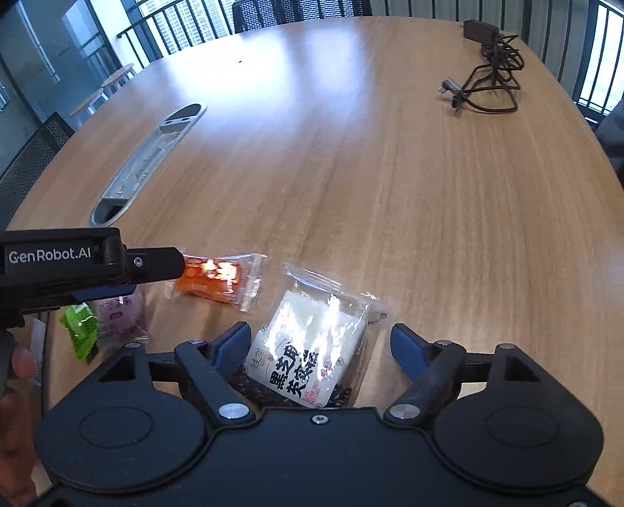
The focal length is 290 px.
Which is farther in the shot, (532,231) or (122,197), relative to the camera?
(122,197)

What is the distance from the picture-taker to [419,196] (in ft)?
0.707

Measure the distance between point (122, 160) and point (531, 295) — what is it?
1.711ft

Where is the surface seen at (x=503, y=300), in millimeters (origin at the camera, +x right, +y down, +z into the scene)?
(119, 27, 161)

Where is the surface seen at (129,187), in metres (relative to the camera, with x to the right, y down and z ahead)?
(-0.246, -0.092, 0.311)

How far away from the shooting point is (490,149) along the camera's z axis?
0.232 meters

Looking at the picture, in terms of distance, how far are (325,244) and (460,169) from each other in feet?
0.445

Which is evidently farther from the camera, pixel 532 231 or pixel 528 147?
pixel 528 147

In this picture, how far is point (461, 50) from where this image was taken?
369 millimetres

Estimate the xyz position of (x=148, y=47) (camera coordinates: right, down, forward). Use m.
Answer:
(-1.321, -1.625, 1.504)

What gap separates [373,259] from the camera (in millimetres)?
194

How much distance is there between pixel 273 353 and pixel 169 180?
247mm

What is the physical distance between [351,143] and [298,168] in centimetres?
5.7

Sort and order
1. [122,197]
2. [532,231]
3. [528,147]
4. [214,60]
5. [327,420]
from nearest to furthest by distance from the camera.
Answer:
1. [327,420]
2. [532,231]
3. [528,147]
4. [122,197]
5. [214,60]

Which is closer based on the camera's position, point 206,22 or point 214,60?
point 214,60

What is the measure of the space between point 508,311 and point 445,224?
78 millimetres

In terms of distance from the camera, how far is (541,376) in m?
0.062

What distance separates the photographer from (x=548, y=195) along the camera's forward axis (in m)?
0.193

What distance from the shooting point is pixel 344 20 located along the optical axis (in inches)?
21.31

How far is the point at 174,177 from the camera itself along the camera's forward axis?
294 millimetres

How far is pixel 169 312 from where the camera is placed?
7.91 inches

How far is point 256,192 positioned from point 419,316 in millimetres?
170

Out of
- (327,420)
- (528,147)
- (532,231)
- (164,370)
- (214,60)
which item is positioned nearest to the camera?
(327,420)
